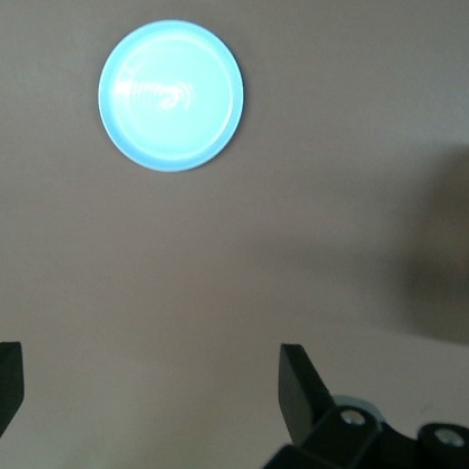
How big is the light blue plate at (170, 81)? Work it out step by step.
Actual size ~ 18.7 cm
Opposite edges: (170, 20), (170, 171)
Apparent size = 171 - 20 = 151 px
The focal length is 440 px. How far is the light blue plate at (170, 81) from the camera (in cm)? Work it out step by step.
Depth = focal length * actual size / apparent size = 440 * 18.7 / 151 = 54.5 cm
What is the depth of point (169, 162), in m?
0.572
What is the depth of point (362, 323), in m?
0.587
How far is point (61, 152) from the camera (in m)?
0.599
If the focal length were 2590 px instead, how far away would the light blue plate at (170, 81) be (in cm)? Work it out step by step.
Depth = focal length * actual size / apparent size = 2590 * 18.7 / 151 = 320.7 cm
